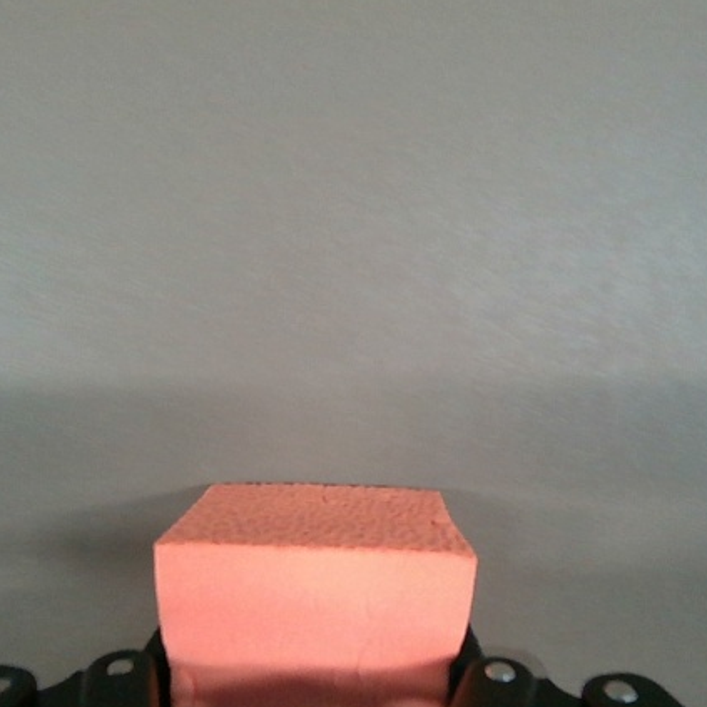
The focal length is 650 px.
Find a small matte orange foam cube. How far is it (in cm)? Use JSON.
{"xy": [315, 602], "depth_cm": 12.2}
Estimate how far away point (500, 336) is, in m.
0.176
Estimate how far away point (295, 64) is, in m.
0.167
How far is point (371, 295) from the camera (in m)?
0.172
